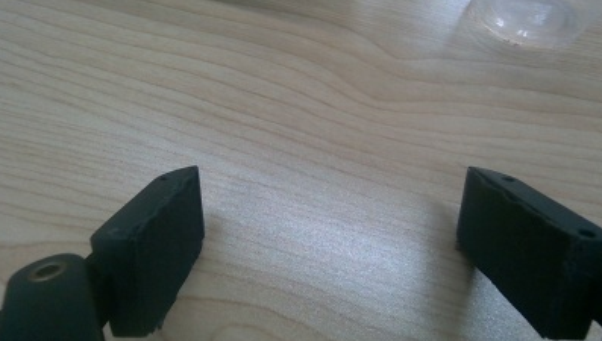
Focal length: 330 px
How far into the scene is the point at (478, 141), counting from the camera? Give it in cm. Round it. 12
How far into the scene is the point at (502, 184), counting from the camera? Give it in cm. Round it. 8
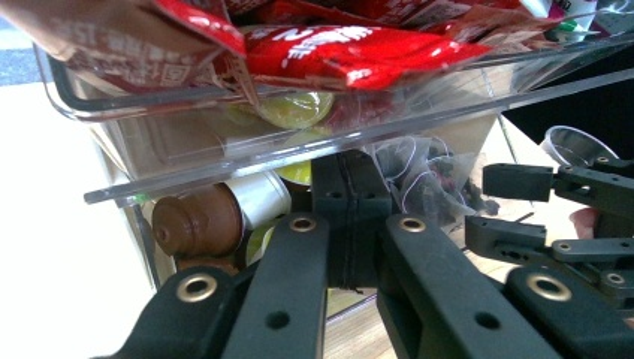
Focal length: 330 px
How far into the scene is the point at (591, 256), counting from the camera? Give it in cm. Round it. 15
How far into the scene is the point at (486, 30), counting from the camera? Give it in cm. Round it. 6
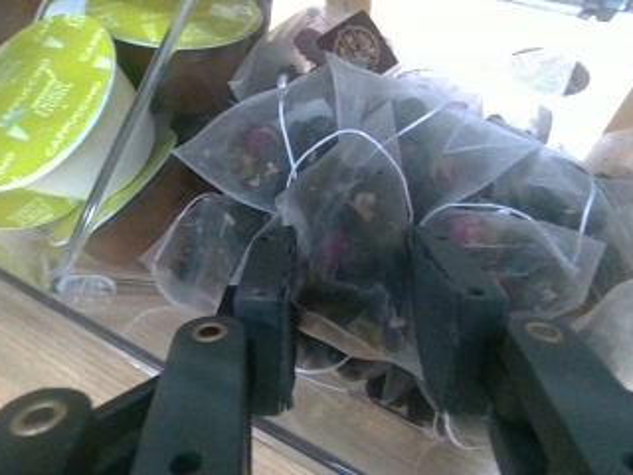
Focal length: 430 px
How far into the scene is the point at (48, 189), counting from the camera? Give it in cm. Round it. 11
How far into the scene is the point at (503, 284), counting from the camera? Give it in cm. Round it. 9
